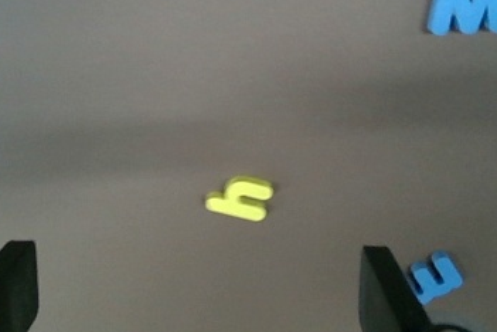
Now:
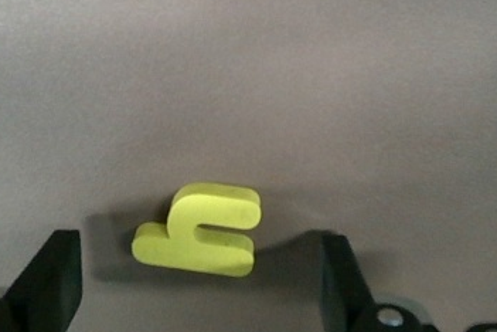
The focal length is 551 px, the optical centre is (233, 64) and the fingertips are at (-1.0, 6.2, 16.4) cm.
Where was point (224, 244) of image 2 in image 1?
[252, 205]
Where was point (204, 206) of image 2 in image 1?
[243, 187]
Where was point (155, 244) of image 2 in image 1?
[217, 202]
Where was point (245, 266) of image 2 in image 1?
[260, 216]
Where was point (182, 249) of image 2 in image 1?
[230, 205]
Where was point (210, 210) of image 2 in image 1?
[246, 189]
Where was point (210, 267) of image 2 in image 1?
[243, 215]
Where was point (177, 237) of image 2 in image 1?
[229, 200]
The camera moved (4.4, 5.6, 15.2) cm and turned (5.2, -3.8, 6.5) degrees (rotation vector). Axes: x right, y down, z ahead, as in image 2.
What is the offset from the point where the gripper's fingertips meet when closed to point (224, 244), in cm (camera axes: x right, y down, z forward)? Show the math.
Match in image 1: (252, 205)
Lens distortion: small
Without the rotation = (252, 205) rotated by (-5.2, 3.8, -6.5) degrees = (309, 255)
Shift in x = 309 − 224 = 85 px
Pixels from centre = 309 − 233 = 76 px
Depth = (focal length × move right − pixels from centre × move ahead) / shift = (551 × 4.4 − 76 × 15.2) / 85 = (2424.4 − 1155.2) / 85 = 1269.2 / 85 = 14.9 cm
Right of the camera = (x − centre x) × depth / focal length = (224 − 233) × 14.9 / 551 = -0.2 cm
Down from the camera = (y − centre y) × depth / focal length = (244 − 64) × 14.9 / 551 = 4.9 cm
Offset = (right, down, depth) − fingertips = (-0.2, 4.9, 14.9) − (-1.0, 6.2, 16.4) = (0.8, -1.3, -1.5) cm
Between the fingers? maybe
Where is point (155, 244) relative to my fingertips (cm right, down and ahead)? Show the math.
Match in image 1: (217, 202)
Lens distortion: small
Without the rotation = (217, 202) rotated by (-5.2, 3.8, -6.5) degrees = (273, 256)
Shift in x = 273 − 155 = 118 px
Pixels from centre = 273 − 233 = 40 px
Depth = (focal length × move right − pixels from centre × move ahead) / shift = (551 × 4.4 − 40 × 15.2) / 118 = (2424.4 − 608) / 118 = 1816.4 / 118 = 15.4 cm
Right of the camera = (x − centre x) × depth / focal length = (155 − 233) × 15.4 / 551 = -2.2 cm
Down from the camera = (y − centre y) × depth / focal length = (244 − 64) × 15.4 / 551 = 5.0 cm
Offset = (right, down, depth) − fingertips = (-2.2, 5.0, 15.4) − (-1.0, 6.2, 16.4) = (-1.2, -1.2, -1.0) cm
Between the fingers? maybe
